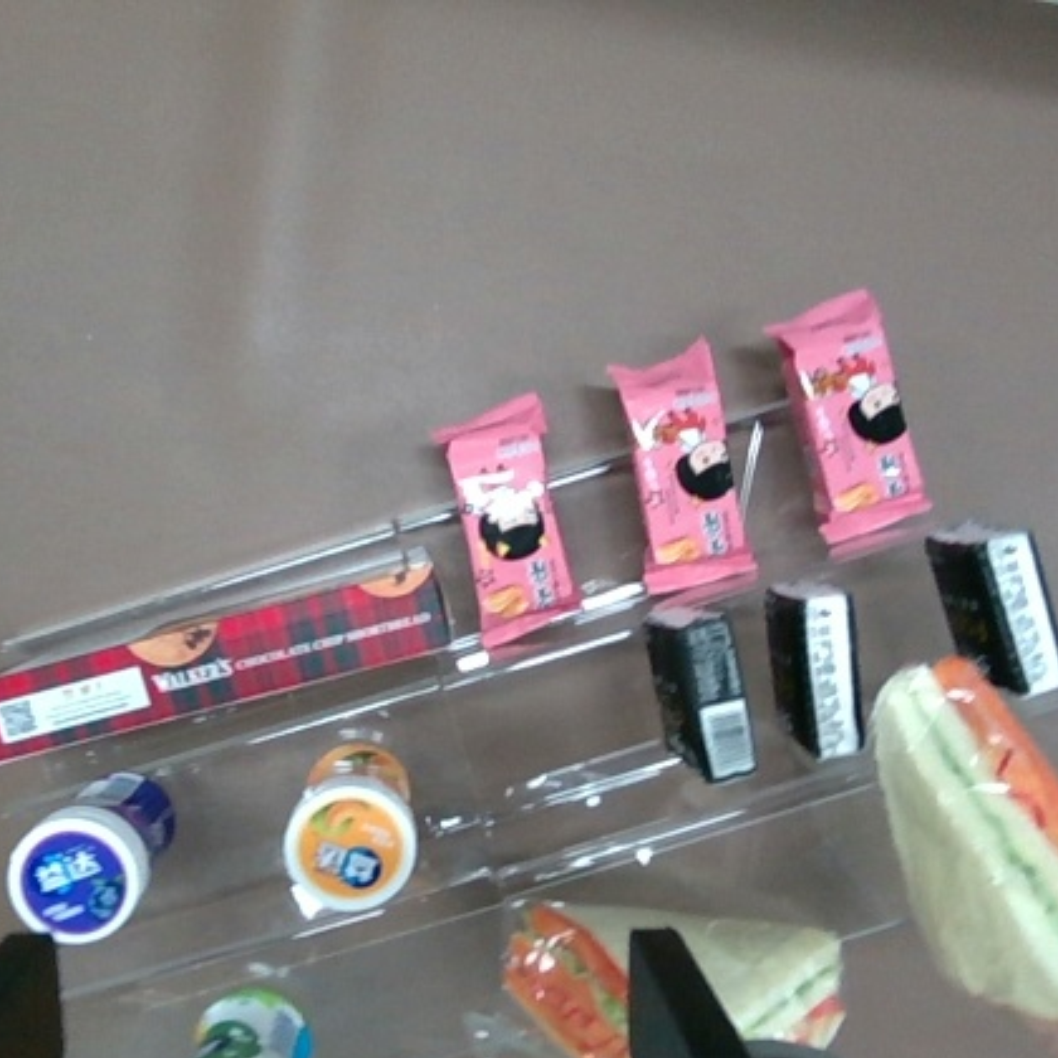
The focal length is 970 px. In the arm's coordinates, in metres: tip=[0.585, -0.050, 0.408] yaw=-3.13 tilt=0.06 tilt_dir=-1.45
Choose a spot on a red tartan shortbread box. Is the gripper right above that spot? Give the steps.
Red tartan shortbread box: at (333, 631)
Where the gripper would land: (406, 649)
Error right in the image ≈ -0.032 m
Error up in the image ≈ 0.022 m
Image right, in the arm's axes = (cos(yaw), sin(yaw)) = (cos(-3.13), sin(-3.13)) = (-1.000, -0.012)
Image up, in the arm's axes = (-sin(yaw), cos(yaw)) = (0.012, -1.000)
Move = error right * image right + error up * image up = -0.032 * (-1.000, -0.012) + 0.022 * (0.012, -1.000) = (0.032, -0.022) m
Target = tip + move = (0.585, -0.050) + (0.032, -0.022) = (0.617, -0.072) m
Distance to move = sqrt(0.032^2 + (-0.022)^2) = 0.039 m
Lined up (within 0.02 m)? 0.039 >= 0.02, so no
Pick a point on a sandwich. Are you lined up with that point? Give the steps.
Sandwich: at (1034, 918)
Where the gripper would land: (406, 649)
Error right in the image ≈ 0.229 m
Error up in the image ≈ -0.076 m
Image right, in the arm's axes = (cos(yaw), sin(yaw)) = (cos(-3.13), sin(-3.13)) = (-1.000, -0.012)
Image up, in the arm's axes = (-sin(yaw), cos(yaw)) = (0.012, -1.000)
Move = error right * image right + error up * image up = 0.229 * (-1.000, -0.012) + (-0.076) * (0.012, -1.000) = (-0.230, 0.073) m
Target = tip + move = (0.585, -0.050) + (-0.230, 0.073) = (0.355, 0.023) m
Distance to move = sqrt((-0.230)^2 + 0.073^2) = 0.241 m
Lined up (within 0.02 m)? 0.241 >= 0.02, so no
